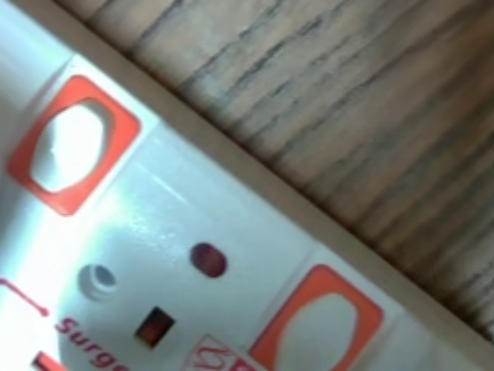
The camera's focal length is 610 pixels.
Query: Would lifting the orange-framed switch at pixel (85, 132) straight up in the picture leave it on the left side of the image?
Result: yes
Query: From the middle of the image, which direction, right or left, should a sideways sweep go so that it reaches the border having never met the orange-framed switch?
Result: right
